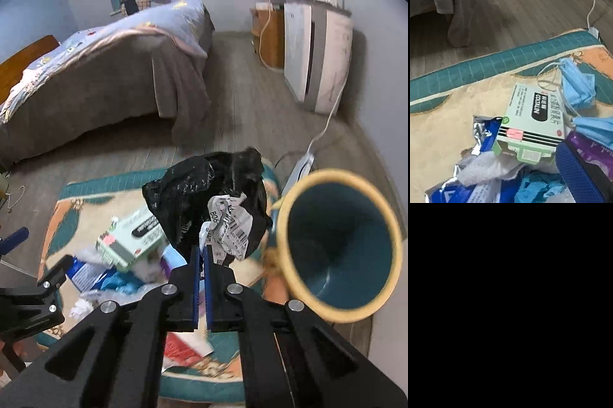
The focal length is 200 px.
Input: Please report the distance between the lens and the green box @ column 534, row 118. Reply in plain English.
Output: Depth: 23.2 cm.
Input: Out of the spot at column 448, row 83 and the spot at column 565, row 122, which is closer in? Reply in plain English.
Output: The nearer one is the spot at column 565, row 122.
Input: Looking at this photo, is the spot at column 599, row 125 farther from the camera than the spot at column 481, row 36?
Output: No
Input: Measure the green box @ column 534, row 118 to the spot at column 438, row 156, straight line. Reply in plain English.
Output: 13.8 cm or so.
